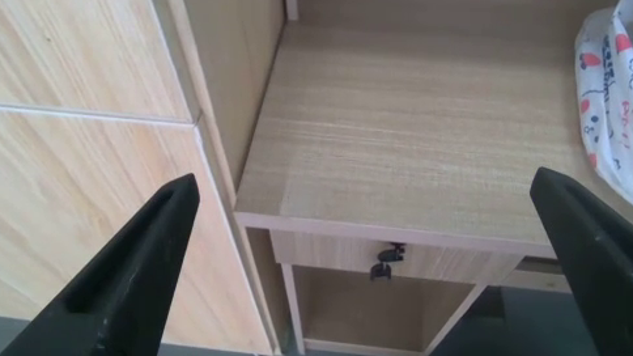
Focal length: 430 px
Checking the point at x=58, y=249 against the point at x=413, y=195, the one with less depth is the point at x=413, y=195.
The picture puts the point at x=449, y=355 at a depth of 98.3 centimeters.
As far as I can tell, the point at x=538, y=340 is 99.9 centimeters from the camera.
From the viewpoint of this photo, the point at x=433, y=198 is 43.5 centimeters away.
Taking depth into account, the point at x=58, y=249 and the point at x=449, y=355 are 83.4 centimeters apart.
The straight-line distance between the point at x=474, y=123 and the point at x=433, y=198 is 12.0 centimeters.
